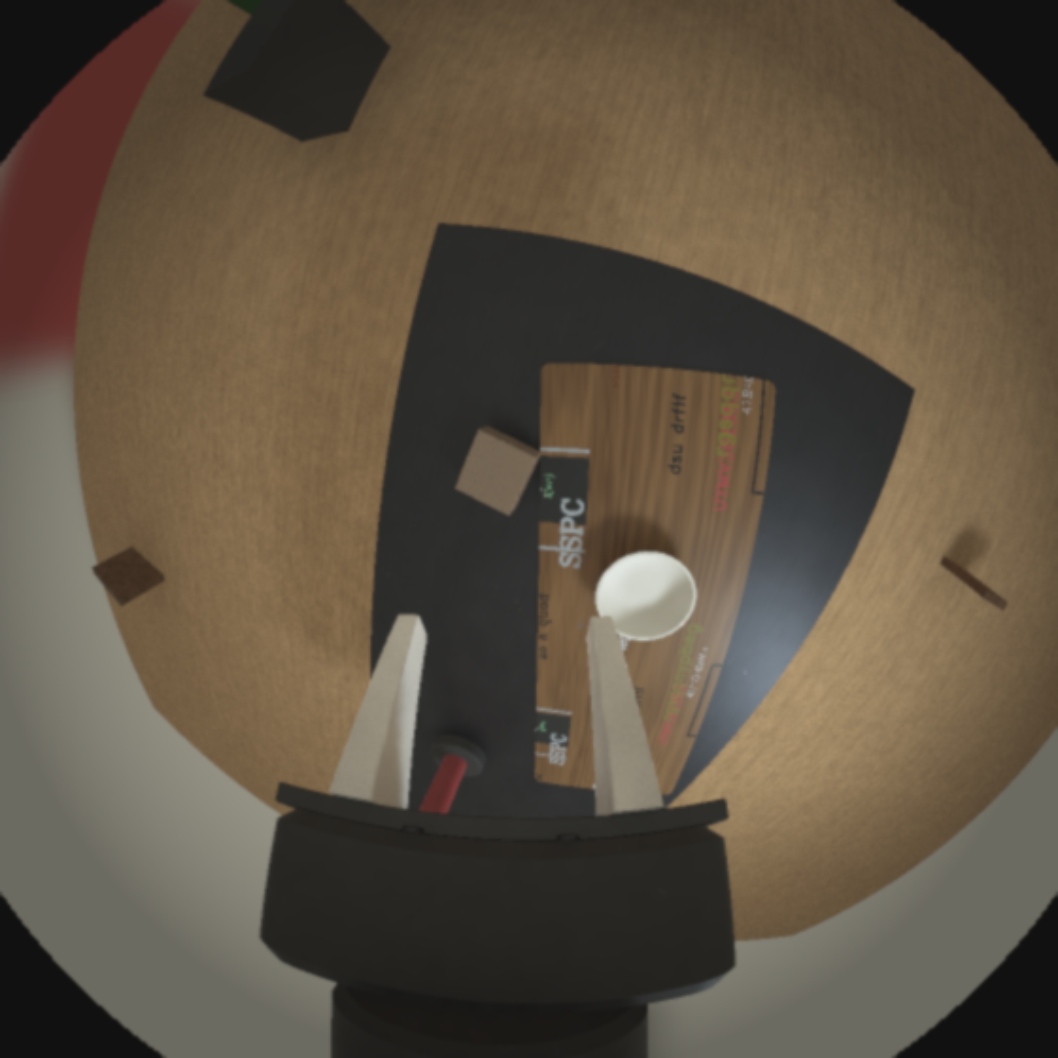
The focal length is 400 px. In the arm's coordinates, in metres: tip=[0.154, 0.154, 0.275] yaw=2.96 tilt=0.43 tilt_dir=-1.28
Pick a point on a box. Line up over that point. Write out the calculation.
Box: at (497, 469)
Going straight down, the gripper lands at: (584, 462)
Offset right in the picture ≈ -0.079 m
Offset up in the picture ≈ -0.004 m
Picture right, in the arm's axes = (cos(yaw), sin(yaw)) = (cos(2.96), sin(2.96)) = (-0.984, 0.181)
Picture up, in the arm's axes = (-sin(yaw), cos(yaw)) = (-0.181, -0.984)
Move = offset right · picture right + offset up · picture up = -0.079 · (-0.984, 0.181) + (-0.004) · (-0.181, -0.984) = (0.078, -0.010) m
Goal = tip + move = (0.154, 0.154) + (0.078, -0.010) = (0.232, 0.144) m
Distance to move = √(0.078² + (-0.010)²) = 0.079 m
Lined up before moving (within 0.02 m)? 0.079 ≥ 0.02, so no
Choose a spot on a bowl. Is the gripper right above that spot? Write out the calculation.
Bowl: at (647, 596)
Going straight down, the gripper lands at: (584, 462)
Offset right in the picture ≈ 0.074 m
Offset up in the picture ≈ -0.140 m
Picture right, in the arm's axes = (cos(yaw), sin(yaw)) = (cos(2.96), sin(2.96)) = (-0.984, 0.181)
Picture up, in the arm's axes = (-sin(yaw), cos(yaw)) = (-0.181, -0.984)
Move = offset right · picture right + offset up · picture up = 0.074 · (-0.984, 0.181) + (-0.140) · (-0.181, -0.984) = (-0.047, 0.151) m
Goal = tip + move = (0.154, 0.154) + (-0.047, 0.151) = (0.107, 0.305) m
Distance to move = √((-0.047)² + 0.151²) = 0.158 m
Lined up (within 0.02 m)? 0.158 ≥ 0.02, so no
